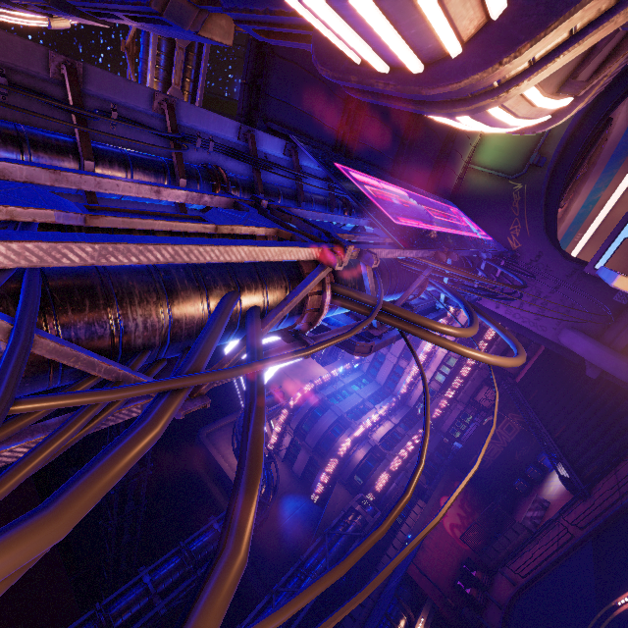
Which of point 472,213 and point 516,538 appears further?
point 516,538

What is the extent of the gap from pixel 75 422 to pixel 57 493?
108cm

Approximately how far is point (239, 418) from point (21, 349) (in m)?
33.8

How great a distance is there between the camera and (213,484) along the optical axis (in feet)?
124

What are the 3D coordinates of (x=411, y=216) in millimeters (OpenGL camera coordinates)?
(2920, 2920, -9391)

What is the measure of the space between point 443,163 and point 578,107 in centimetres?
1699

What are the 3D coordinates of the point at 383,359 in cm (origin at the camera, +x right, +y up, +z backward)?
(951, -628, -4319)

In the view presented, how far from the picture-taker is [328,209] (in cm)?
979

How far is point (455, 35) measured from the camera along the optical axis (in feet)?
3.72

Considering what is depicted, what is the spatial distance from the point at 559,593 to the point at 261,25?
24.8 metres

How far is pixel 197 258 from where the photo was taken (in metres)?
3.14

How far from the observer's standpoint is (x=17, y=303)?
254 cm

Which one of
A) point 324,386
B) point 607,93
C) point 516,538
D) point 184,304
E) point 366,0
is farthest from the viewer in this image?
point 324,386

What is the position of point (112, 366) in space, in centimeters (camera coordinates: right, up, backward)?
(-182, -47, -284)

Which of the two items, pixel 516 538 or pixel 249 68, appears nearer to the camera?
pixel 249 68

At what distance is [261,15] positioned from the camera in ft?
5.82

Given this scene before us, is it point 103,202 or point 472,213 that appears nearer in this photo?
point 103,202

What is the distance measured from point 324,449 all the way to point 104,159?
34.4 metres

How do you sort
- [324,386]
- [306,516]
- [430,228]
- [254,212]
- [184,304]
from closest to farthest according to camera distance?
[184,304] < [254,212] < [430,228] < [306,516] < [324,386]

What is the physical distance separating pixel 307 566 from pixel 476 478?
20.8m

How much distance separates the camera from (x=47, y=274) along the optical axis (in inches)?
109

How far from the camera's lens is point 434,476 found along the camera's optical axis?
32.7 meters

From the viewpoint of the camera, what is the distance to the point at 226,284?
4.07 m
